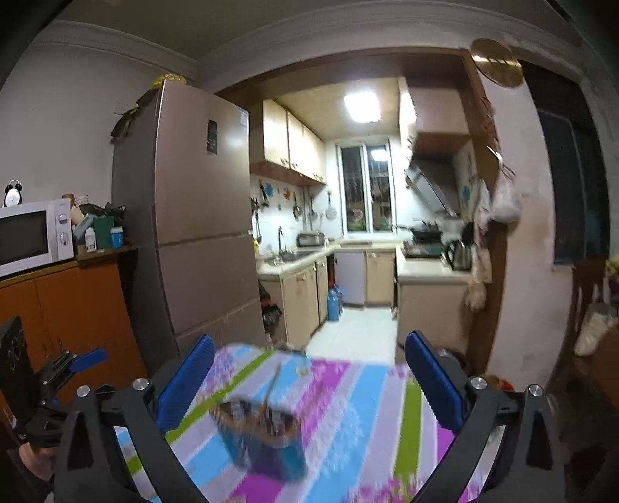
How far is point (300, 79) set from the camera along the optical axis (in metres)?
1.176

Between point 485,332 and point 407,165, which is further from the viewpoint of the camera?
point 407,165

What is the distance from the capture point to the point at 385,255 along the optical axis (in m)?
2.763

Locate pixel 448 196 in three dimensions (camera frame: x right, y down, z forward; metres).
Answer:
(1.157, -0.552, 1.673)

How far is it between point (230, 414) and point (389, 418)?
32.7cm

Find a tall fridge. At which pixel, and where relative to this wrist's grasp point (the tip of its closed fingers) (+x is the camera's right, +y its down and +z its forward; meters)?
[193, 217], offset (-0.456, -0.221, 0.732)

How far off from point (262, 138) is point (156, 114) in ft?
3.827

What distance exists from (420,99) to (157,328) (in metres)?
1.892

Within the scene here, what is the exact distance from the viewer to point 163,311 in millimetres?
785

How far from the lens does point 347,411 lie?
17.95 inches

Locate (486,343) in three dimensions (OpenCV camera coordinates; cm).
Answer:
(100.8, 44.9, 101.5)

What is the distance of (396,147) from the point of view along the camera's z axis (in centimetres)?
288.6

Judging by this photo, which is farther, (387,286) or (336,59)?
(387,286)

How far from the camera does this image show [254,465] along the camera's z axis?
28.4cm

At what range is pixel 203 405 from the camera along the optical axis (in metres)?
0.479

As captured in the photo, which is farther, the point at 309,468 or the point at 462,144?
the point at 462,144

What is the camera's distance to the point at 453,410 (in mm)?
62

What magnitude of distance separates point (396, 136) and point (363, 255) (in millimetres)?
1773

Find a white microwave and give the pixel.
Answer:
[35, 236]
